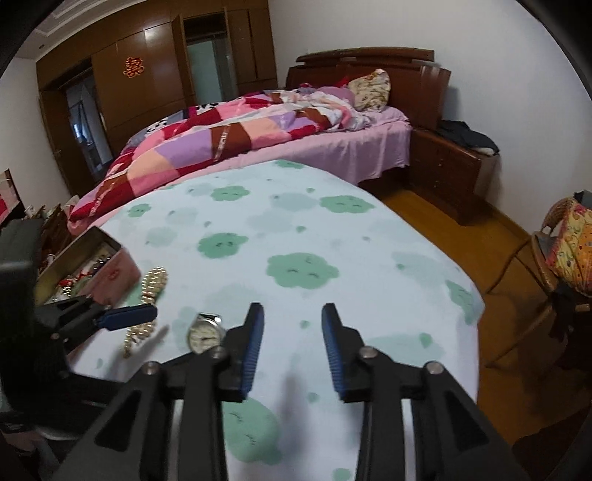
further back: the spot at pixel <355, 324> or the spot at pixel <103, 234> = spot at pixel <103, 234>
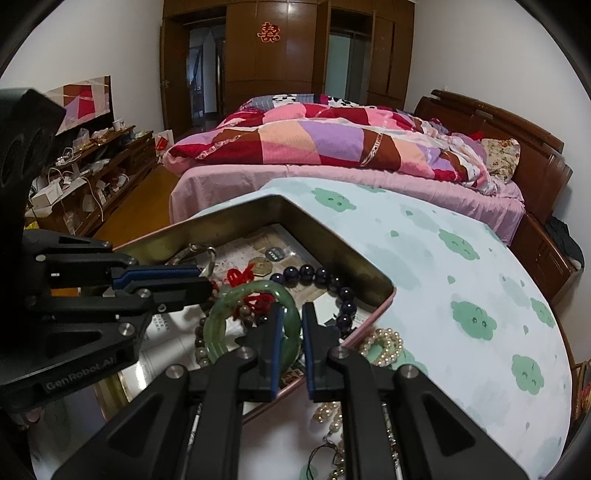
further back: the spot at pixel <378, 391> or the spot at pixel <476, 326> = spot at pixel <476, 326>
